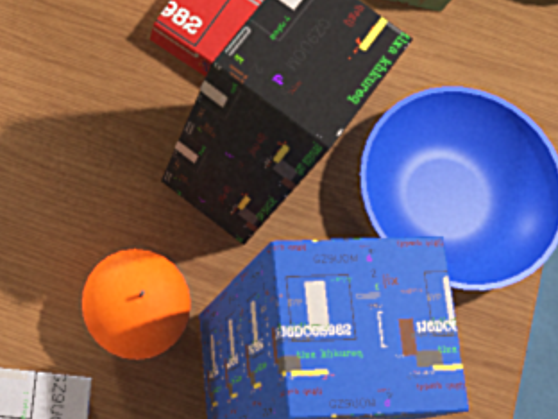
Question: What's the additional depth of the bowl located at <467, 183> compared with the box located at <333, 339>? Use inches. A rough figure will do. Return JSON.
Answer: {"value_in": 10}

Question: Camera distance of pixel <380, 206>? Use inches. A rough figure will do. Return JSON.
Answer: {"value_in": 27}

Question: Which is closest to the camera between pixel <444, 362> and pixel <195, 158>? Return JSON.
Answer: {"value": "pixel <444, 362>"}

